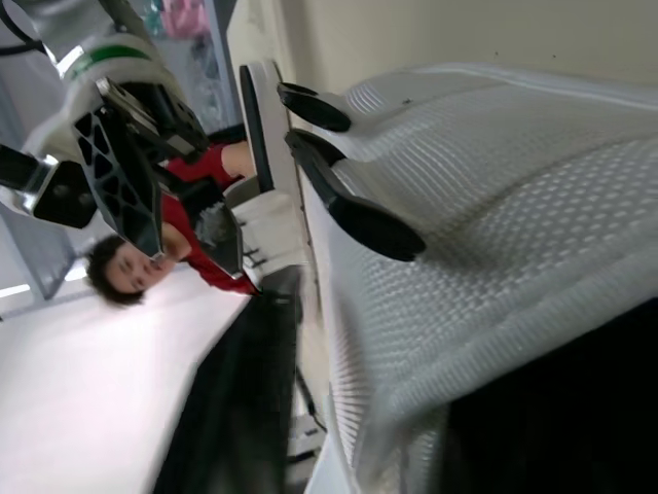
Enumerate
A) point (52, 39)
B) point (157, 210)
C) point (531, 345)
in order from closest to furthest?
point (531, 345)
point (157, 210)
point (52, 39)

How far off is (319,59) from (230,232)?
12.6 centimetres

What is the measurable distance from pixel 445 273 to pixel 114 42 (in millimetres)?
242

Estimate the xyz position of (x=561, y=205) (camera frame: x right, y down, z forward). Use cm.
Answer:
(3.3, -0.6, 5.7)

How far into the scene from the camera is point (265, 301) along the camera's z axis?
0.084 metres

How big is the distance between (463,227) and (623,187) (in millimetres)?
22

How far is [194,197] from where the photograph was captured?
0.743 ft

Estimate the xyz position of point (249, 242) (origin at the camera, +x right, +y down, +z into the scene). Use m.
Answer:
(-0.077, -0.003, 0.384)

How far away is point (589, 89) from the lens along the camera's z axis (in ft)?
0.273

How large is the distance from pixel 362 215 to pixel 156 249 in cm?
12.5

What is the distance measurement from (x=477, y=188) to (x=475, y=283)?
0.016 metres

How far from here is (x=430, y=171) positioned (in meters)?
0.073

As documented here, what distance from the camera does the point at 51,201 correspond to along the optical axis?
0.225 meters

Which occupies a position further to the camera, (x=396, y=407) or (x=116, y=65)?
(x=116, y=65)

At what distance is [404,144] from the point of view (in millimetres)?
84

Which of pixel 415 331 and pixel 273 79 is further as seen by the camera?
pixel 273 79

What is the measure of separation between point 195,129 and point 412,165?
172 millimetres

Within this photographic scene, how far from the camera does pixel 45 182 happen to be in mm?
221

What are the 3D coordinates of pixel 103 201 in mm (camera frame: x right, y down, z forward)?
(-97, -19, 171)

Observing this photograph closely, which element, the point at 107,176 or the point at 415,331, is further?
the point at 107,176

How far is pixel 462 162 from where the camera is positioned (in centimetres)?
7.0

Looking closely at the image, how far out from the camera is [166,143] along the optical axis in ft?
0.666

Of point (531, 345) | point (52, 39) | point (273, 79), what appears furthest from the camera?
point (273, 79)
